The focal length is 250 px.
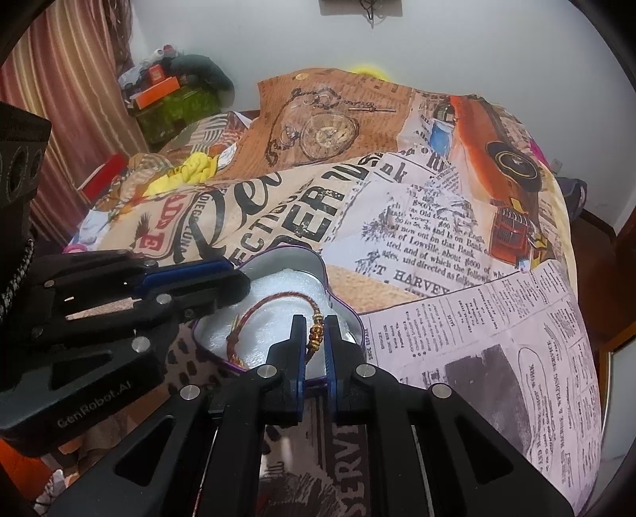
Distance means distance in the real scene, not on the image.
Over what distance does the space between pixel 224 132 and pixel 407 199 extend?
88.2cm

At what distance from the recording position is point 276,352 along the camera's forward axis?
0.09 meters

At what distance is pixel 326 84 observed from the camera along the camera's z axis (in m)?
0.48

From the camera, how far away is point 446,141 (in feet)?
1.33

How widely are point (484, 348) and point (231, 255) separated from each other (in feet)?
0.75

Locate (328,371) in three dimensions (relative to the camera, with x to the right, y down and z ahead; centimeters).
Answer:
(0.7, 3.8, 8.0)

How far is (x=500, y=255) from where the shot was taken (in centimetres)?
18.2

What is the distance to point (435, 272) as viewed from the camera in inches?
7.22

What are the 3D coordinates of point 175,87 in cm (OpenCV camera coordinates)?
(-79.7, -103.4, 101.1)

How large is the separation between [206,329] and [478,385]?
0.18 meters

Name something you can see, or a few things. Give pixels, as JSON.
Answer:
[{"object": "heart-shaped tin", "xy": [345, 319]}, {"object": "bracelet", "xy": [278, 302]}]

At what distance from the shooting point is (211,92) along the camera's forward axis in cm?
128.0

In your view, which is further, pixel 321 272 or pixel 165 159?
pixel 165 159

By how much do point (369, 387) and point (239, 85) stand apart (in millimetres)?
1778

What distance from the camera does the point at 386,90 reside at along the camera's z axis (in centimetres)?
53.2

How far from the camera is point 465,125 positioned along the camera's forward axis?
446 millimetres

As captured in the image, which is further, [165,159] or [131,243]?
[165,159]

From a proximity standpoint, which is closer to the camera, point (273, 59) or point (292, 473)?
point (292, 473)
